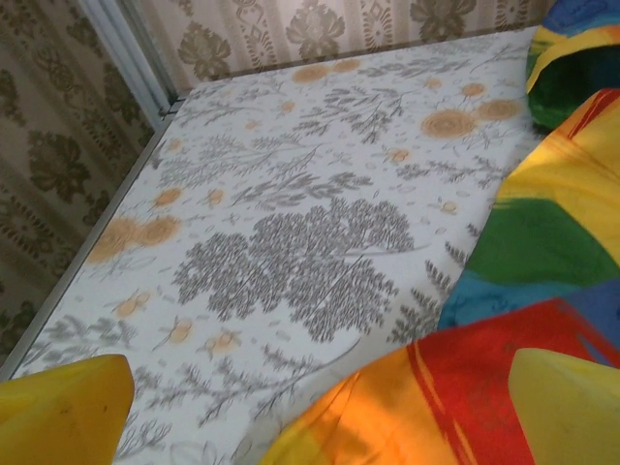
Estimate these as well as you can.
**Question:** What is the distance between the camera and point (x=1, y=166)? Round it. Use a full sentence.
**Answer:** The estimated depth of point (x=1, y=166) from the camera is 31 centimeters.

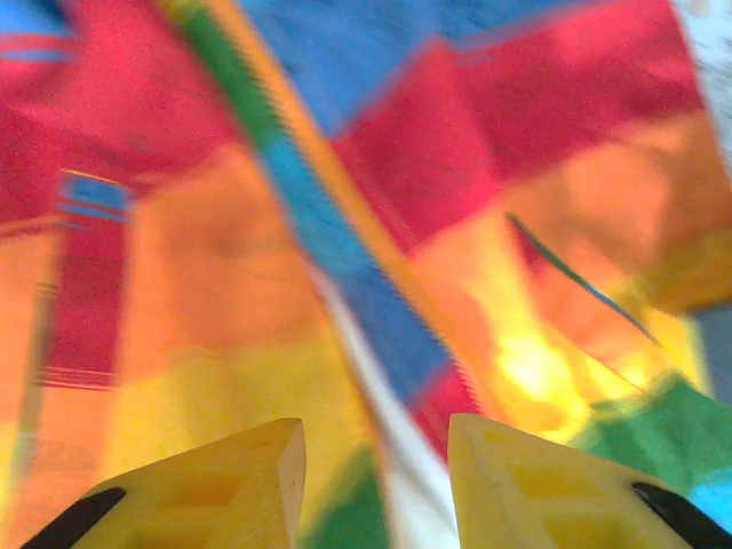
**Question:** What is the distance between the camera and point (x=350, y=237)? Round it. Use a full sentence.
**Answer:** The estimated depth of point (x=350, y=237) from the camera is 16 centimeters.

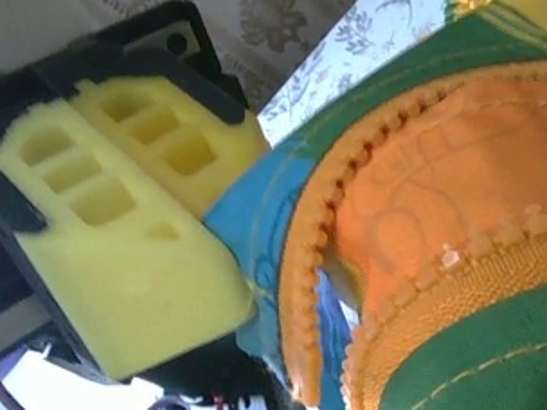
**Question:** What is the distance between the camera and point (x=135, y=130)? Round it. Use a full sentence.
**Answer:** The estimated depth of point (x=135, y=130) from the camera is 15 centimeters.

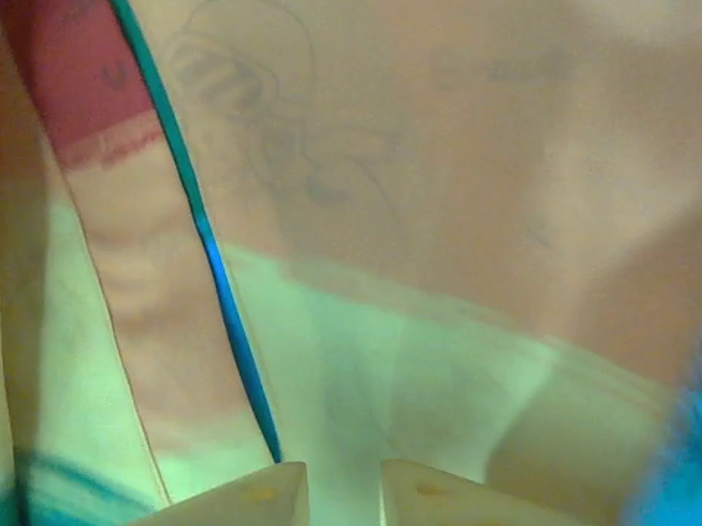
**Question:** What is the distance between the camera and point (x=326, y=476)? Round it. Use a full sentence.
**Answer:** The estimated depth of point (x=326, y=476) from the camera is 10 centimeters.

